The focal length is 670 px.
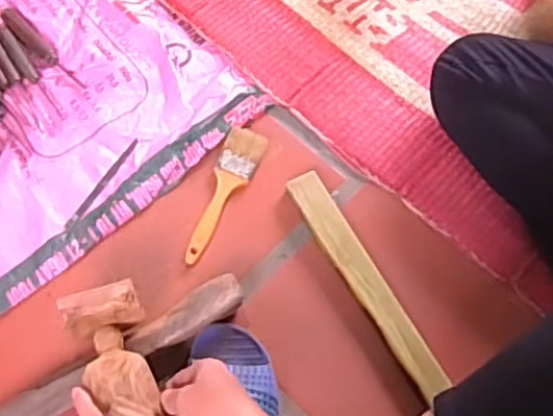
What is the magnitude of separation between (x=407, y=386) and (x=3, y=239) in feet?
1.514

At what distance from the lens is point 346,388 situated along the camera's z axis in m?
0.705

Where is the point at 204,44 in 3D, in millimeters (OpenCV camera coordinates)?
(-96, -219, 871)

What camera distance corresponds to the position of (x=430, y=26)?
0.922 metres

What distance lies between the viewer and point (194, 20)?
0.887 meters

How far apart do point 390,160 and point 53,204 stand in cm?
40.5

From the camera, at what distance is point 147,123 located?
0.811m

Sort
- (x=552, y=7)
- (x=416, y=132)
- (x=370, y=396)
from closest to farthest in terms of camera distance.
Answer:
(x=370, y=396)
(x=416, y=132)
(x=552, y=7)

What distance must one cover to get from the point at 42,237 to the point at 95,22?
12.35 inches

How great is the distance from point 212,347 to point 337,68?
0.401 metres

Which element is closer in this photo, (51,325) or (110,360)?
(110,360)

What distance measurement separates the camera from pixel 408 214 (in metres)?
0.792

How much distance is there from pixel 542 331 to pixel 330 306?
273 mm

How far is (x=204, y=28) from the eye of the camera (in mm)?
884

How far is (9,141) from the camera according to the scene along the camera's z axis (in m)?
0.785

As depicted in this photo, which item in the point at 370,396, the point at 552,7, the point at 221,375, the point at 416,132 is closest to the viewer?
the point at 221,375

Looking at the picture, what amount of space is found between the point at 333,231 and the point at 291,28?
30.5 centimetres

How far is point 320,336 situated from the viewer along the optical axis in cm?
72.6

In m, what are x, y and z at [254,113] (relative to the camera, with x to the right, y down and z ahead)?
(-0.028, -0.119, 0.828)

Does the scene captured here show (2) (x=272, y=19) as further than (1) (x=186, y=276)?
Yes

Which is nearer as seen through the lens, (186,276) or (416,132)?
(186,276)

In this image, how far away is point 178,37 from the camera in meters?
0.870

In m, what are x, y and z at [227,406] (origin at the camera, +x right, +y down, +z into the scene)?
(-0.039, 0.154, 0.533)
